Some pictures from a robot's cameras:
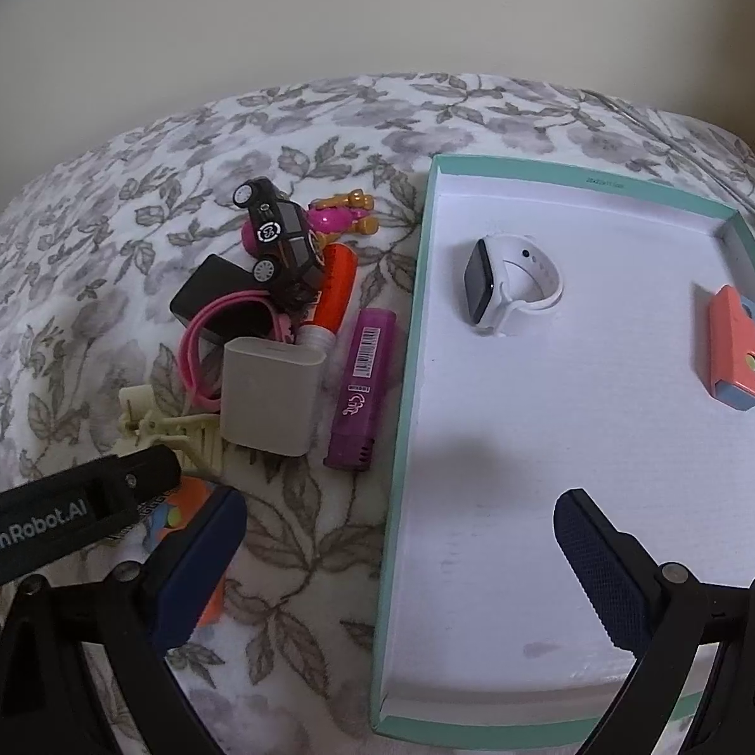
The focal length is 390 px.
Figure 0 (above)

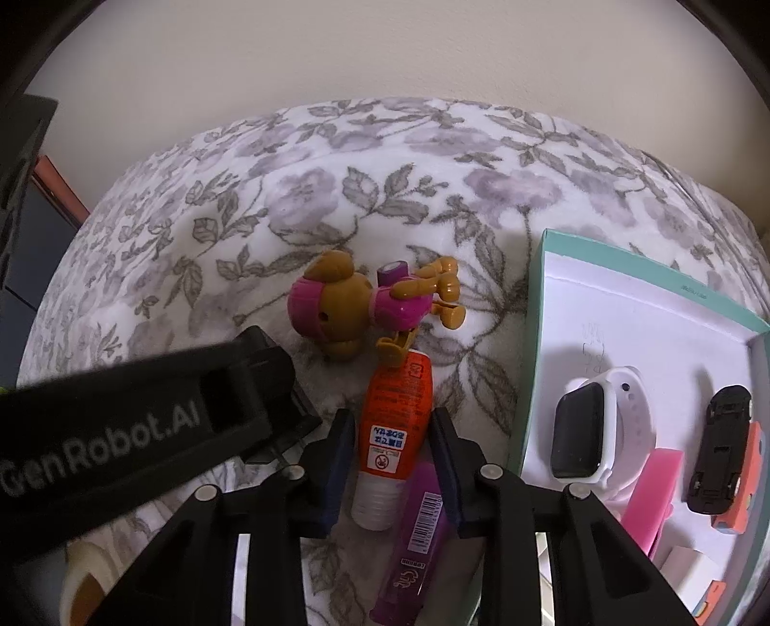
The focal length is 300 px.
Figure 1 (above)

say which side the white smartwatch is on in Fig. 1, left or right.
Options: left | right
right
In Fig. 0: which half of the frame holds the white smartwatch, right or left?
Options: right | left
right
